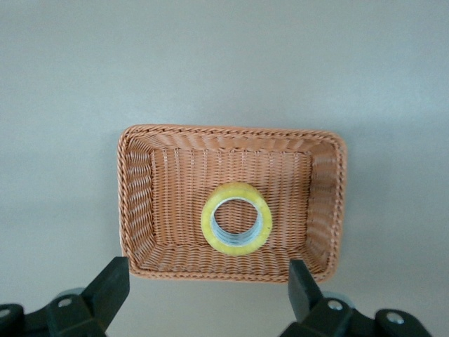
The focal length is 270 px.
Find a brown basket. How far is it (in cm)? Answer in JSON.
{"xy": [172, 165], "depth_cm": 46.5}
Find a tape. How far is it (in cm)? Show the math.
Location: (242, 243)
Edges: (236, 182), (236, 255)
Size in the image = 255 - 182 = 73 px
True size ≈ 11.6 cm
Distance = focal length * true size / size in the image = 270 * 11.6 / 73 = 42.9 cm
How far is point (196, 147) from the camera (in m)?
0.45
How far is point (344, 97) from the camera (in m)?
0.46
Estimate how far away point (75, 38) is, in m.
0.44
